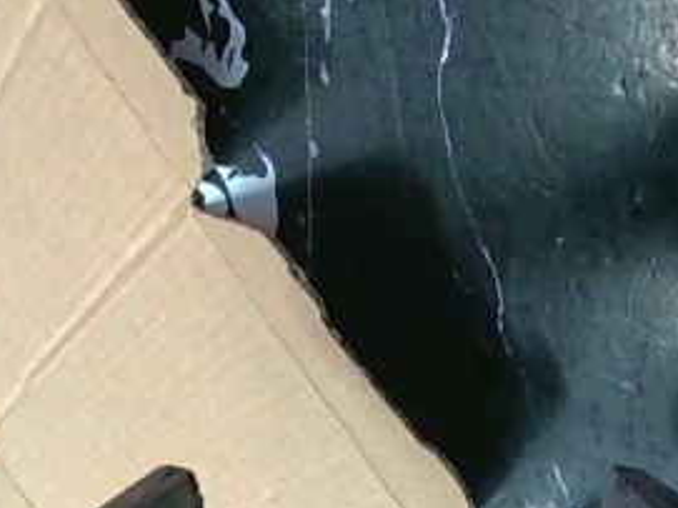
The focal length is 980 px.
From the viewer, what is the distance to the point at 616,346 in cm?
15.0

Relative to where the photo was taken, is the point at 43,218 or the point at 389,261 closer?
the point at 389,261

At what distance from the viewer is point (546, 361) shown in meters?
0.161

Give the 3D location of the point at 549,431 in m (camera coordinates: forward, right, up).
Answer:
(0.167, 0.037, -0.031)

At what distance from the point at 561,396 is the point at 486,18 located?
0.205 feet

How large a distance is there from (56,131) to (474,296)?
0.107m

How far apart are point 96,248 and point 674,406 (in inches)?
5.51

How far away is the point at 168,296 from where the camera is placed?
222 millimetres

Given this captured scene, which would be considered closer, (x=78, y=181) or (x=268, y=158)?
(x=268, y=158)

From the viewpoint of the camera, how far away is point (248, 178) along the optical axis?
0.190 m

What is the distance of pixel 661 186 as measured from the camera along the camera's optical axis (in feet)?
0.441

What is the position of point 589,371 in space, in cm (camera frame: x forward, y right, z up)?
(15.6, 4.1, -1.9)

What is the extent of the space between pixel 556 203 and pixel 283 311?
0.229 feet

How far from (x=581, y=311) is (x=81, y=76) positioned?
115 millimetres

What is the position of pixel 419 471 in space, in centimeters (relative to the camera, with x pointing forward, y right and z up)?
(19.2, 1.6, -4.4)

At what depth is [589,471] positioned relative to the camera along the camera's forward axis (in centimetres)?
16.4

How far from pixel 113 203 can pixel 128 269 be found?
0.016 metres

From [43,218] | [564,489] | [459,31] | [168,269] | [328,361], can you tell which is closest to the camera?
[459,31]

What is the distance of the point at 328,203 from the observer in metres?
0.179

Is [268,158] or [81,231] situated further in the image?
[81,231]

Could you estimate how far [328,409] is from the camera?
202 millimetres

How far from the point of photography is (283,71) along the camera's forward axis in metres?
0.172

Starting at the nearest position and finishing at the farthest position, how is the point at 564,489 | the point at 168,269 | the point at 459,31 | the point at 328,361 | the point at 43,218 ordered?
the point at 459,31 → the point at 564,489 → the point at 328,361 → the point at 168,269 → the point at 43,218
